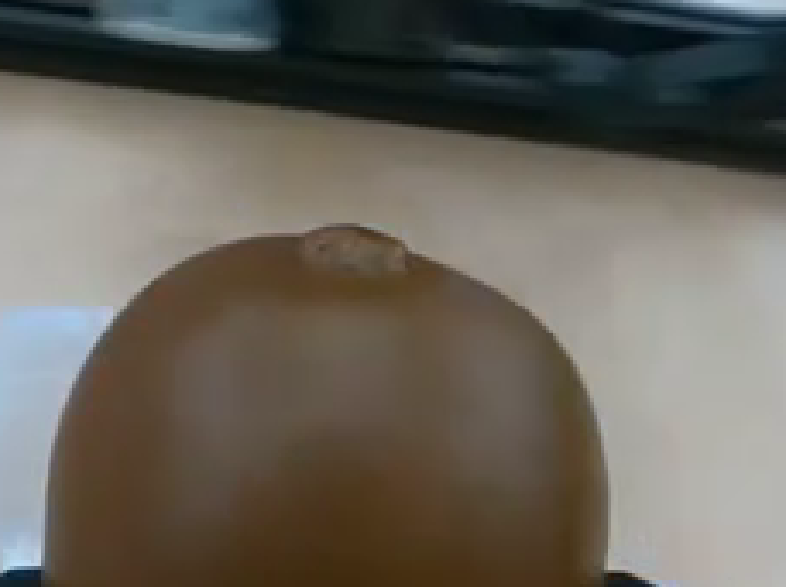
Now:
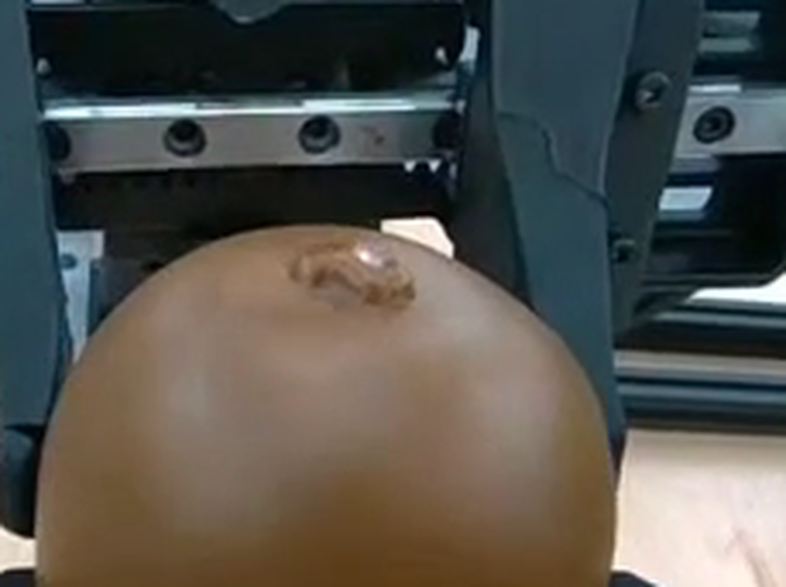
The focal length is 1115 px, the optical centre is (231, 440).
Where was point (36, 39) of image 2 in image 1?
moved
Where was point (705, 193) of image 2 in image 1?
out of view
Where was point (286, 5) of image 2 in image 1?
moved
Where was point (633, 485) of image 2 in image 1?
out of view
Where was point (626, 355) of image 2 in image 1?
out of view
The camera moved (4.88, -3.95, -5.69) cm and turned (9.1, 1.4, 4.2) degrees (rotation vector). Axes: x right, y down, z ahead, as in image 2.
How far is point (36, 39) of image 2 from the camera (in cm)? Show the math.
In image 1: it moved, so can't triangulate
Estimated depth: about 16.3 cm
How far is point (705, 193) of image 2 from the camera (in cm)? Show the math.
In image 1: out of view, so can't triangulate
Estimated depth: about 19.0 cm
